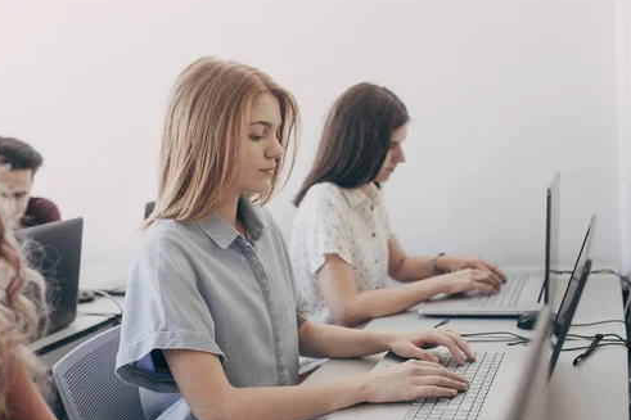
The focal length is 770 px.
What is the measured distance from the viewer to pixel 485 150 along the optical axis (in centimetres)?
252

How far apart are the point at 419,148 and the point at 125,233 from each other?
1235 millimetres

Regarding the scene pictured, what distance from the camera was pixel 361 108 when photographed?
83.4 inches

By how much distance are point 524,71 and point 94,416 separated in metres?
1.74

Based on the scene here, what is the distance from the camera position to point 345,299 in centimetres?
195

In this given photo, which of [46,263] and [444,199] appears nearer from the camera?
[46,263]

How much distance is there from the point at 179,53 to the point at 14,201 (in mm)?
816

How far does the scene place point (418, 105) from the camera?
2586mm

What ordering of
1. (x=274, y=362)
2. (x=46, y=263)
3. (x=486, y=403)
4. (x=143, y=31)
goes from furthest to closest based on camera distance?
(x=143, y=31), (x=46, y=263), (x=274, y=362), (x=486, y=403)

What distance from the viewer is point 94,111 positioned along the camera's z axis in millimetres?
3030

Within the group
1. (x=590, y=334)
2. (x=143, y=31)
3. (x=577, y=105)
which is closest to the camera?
(x=590, y=334)

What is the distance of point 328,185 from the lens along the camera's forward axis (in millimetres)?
2120

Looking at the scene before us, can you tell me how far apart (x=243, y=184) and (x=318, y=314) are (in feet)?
2.42

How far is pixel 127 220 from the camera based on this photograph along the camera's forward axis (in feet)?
9.96

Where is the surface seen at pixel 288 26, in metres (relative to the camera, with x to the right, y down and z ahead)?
(-0.10, -0.65, 2.72)

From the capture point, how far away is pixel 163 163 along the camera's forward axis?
138 cm

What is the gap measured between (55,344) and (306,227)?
29.2 inches

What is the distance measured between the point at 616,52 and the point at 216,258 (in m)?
1.58

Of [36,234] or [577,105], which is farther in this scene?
[577,105]

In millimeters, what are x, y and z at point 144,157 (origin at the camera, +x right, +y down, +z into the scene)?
(-664, -205, 2987)

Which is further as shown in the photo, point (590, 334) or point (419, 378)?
point (590, 334)

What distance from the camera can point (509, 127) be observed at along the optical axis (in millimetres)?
2483

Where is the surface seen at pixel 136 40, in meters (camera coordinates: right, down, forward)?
(-0.68, -0.65, 2.94)
